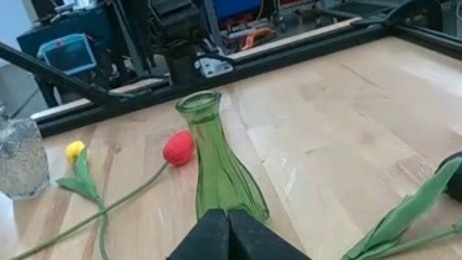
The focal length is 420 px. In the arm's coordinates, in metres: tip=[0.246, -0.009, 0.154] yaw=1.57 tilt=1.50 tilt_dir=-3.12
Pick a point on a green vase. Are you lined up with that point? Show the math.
Green vase: pixel (219, 163)
Where the gripper would land if it went straight down: below the picture
Offset right in the picture ≈ -0.015 m
Offset up in the picture ≈ 0.211 m
Picture right, in the arm's axes = (cos(yaw), sin(yaw)) = (cos(1.57), sin(1.57)) = (0.001, 1.000)
Picture up, in the arm's axes = (-sin(yaw), cos(yaw)) = (-1.000, 0.001)
Move = offset right × picture right + offset up × picture up = -0.015 × (0.001, 1.000) + 0.211 × (-1.000, 0.001) = (-0.211, -0.015) m
Goal = tip + move = (0.246, -0.009) + (-0.211, -0.015) = (0.035, -0.024) m
Distance to move = √((-0.211)² + (-0.015)²) = 0.212 m
Lined up (within 0.02 m)? 0.212 ≥ 0.02, so no
